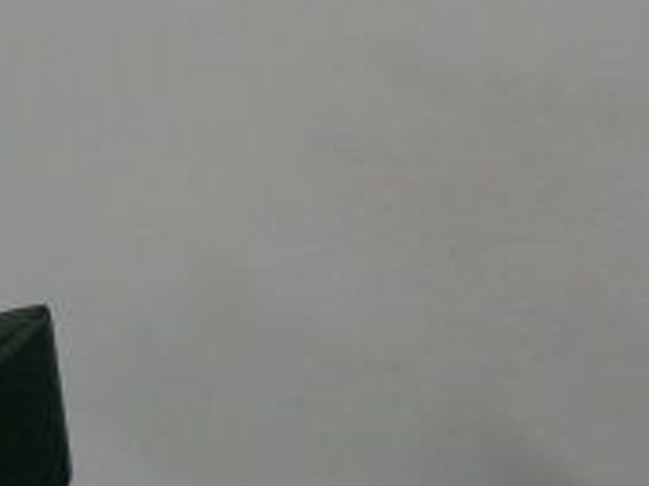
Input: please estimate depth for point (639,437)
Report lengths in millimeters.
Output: ~141 millimeters
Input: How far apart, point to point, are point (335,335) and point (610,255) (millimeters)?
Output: ~60 millimeters
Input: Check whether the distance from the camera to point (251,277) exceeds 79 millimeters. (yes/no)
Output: yes
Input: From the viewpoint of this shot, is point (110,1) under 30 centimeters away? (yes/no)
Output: yes
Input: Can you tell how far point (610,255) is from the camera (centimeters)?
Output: ~16 centimeters
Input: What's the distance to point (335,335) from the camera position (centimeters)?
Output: ~16 centimeters
